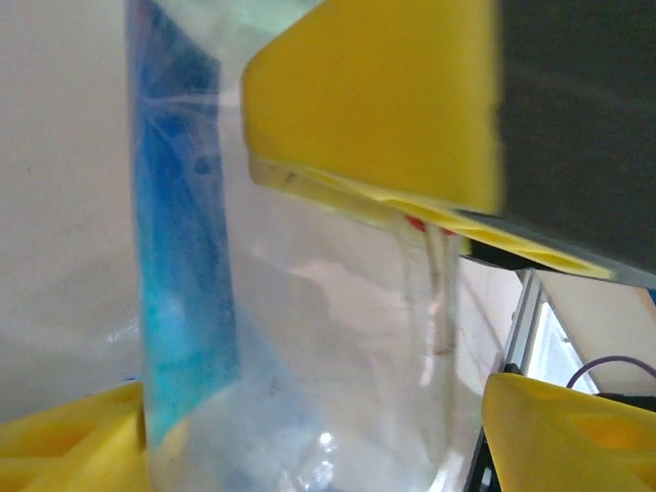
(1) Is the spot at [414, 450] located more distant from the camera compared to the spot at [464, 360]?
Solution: no
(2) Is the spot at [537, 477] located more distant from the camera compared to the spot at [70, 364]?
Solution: no
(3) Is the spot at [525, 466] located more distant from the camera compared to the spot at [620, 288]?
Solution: no
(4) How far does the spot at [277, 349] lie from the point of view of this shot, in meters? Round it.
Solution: 0.26
